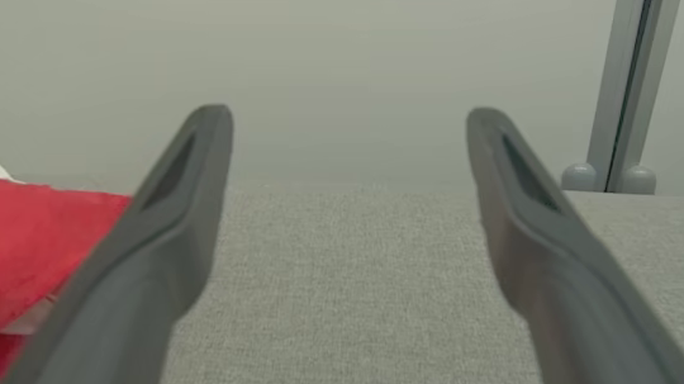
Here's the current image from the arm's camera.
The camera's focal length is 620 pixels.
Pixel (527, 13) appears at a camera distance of 65 cm.
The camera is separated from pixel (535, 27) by 66 cm.
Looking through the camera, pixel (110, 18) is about 70 cm away.
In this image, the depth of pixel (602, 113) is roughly 70 cm.
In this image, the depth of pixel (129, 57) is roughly 72 cm.
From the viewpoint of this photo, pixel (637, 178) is 73 cm away.
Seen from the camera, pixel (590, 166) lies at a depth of 74 cm.
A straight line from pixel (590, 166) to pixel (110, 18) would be 59 cm long.
